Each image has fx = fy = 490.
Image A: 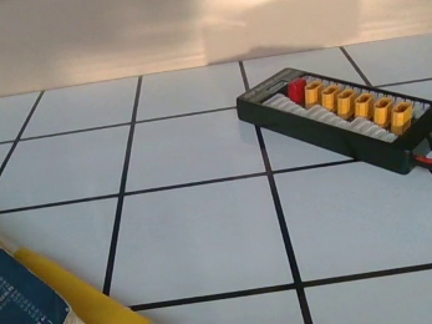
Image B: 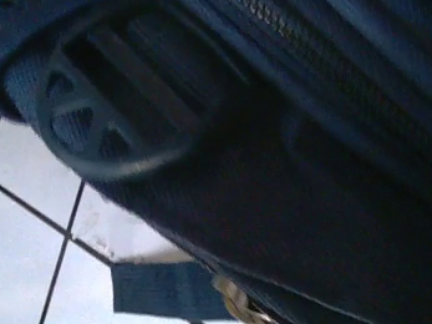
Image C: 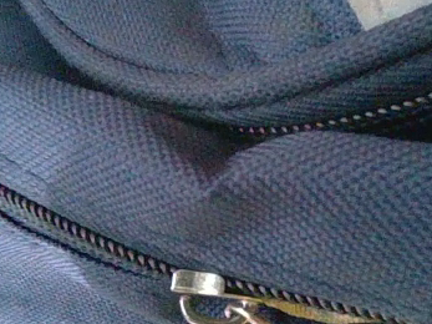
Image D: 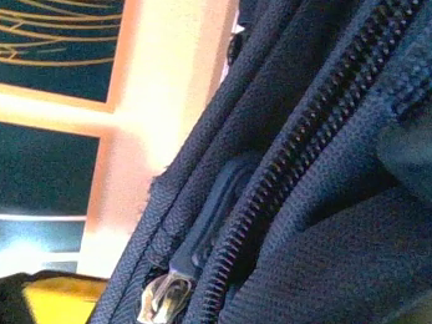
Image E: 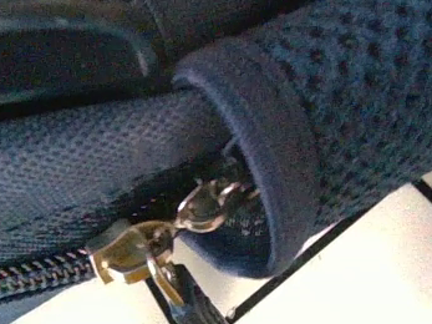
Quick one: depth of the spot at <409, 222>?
about 0.162 m
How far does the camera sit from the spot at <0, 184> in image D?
about 0.585 m
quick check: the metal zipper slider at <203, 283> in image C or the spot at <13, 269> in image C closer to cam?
the metal zipper slider at <203, 283> in image C
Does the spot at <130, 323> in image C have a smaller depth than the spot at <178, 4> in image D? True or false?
true
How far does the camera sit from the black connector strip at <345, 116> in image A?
about 0.347 m
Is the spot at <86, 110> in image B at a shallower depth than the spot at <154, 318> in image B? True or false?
true
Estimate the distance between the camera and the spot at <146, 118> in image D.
about 0.615 m
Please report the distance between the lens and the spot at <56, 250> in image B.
about 0.282 m
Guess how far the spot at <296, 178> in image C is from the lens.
about 0.067 m
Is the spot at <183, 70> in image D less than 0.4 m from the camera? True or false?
false
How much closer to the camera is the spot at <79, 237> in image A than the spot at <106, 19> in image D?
0.268 m
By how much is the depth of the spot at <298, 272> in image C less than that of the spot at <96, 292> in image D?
0.150 m
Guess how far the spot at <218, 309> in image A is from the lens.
about 0.238 m
